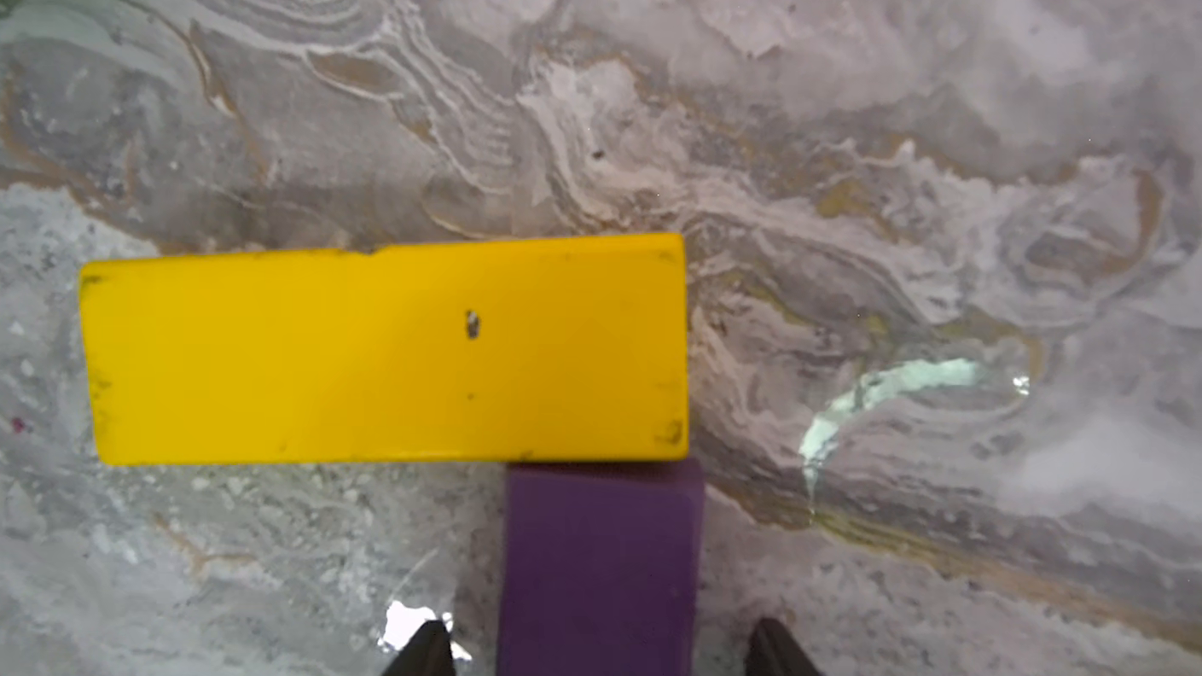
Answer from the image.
| length of the yellow block located at (x=487, y=349) | 3.5 in |
| the purple block located at (x=601, y=523) depth estimate | 3.2 in |
